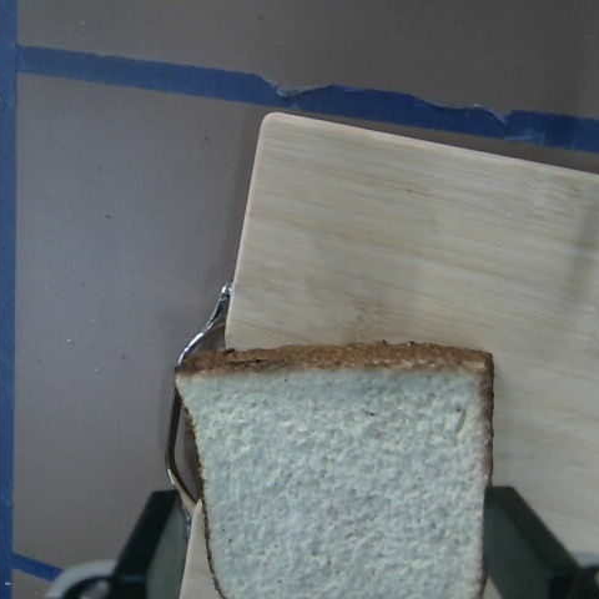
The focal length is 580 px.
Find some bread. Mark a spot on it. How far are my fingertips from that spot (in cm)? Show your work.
Where the fingertips would meet: at (329, 508), depth ≈ 16.0 cm
Bread: at (347, 454), depth ≈ 19.8 cm
Forward = object depth - fingertip depth = 19.8 - 16.0 = 3.8 cm
Right of the fingertips ≈ 0.9 cm
Down from the fingertips ≈ -0.5 cm
Total distance = sqrt(forward^2 + right^2 + down^2) = sqrt(3.8^2 + 0.9^2 + (-0.5)^2) = 3.9 cm
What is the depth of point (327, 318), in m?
0.20
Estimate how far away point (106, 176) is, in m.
0.22
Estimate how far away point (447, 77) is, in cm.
18.6
